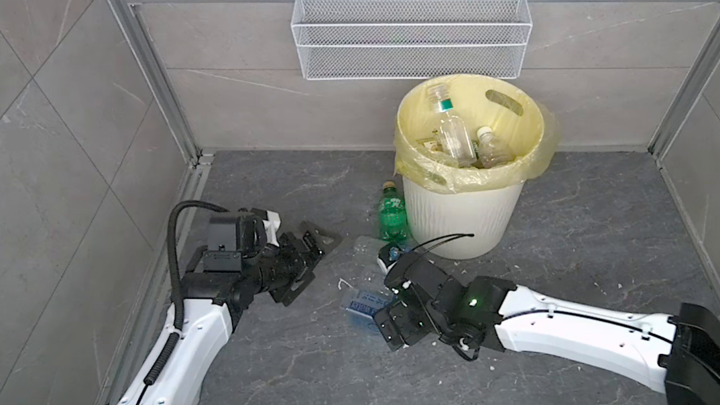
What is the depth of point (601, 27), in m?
1.014
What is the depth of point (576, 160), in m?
1.216
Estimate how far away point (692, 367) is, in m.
0.437
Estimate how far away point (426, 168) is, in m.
0.800
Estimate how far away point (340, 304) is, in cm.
91.4
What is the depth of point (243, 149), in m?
1.241
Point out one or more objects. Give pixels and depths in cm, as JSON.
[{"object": "white wire mesh basket", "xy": [323, 37], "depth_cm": 90.8}]
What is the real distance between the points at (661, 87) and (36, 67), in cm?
123.0
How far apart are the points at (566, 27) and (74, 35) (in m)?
0.923
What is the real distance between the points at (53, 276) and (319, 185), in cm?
54.6
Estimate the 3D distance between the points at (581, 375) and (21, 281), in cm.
92.1
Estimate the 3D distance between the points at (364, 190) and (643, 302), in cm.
63.8
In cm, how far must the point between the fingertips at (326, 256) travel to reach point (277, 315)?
21.1
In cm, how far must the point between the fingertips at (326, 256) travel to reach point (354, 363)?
21.7
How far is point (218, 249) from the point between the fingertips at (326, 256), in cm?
22.3
